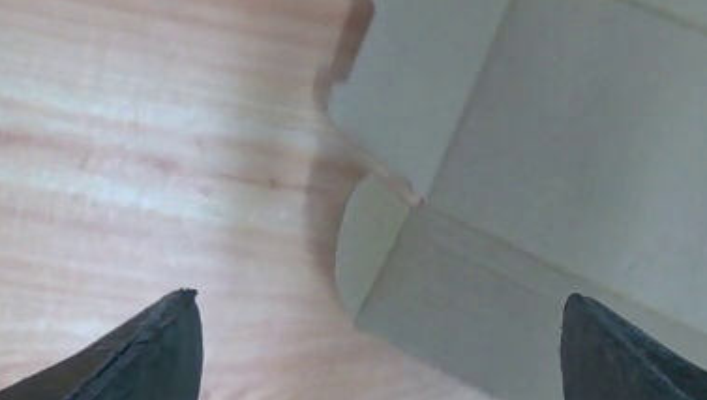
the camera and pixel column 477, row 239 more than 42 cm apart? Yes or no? no
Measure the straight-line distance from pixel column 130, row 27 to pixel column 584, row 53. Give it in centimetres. I'd say 15.1 cm.
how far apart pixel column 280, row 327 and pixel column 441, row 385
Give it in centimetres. Straight line: 6.4 cm.
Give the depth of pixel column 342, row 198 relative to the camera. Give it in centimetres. Around 28.9 cm.
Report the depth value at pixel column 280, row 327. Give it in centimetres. 29.4 cm.
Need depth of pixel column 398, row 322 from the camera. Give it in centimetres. Around 29.4 cm.
